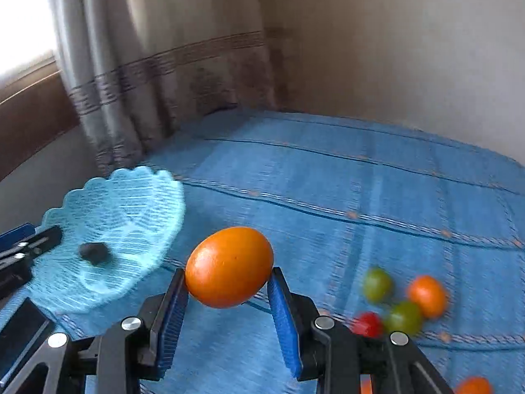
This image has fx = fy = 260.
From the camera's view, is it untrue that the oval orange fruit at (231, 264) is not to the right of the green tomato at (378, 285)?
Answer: No.
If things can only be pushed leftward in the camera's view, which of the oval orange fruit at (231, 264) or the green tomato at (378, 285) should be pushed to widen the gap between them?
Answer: The oval orange fruit.
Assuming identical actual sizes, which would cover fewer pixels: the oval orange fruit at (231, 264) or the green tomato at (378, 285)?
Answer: The green tomato.
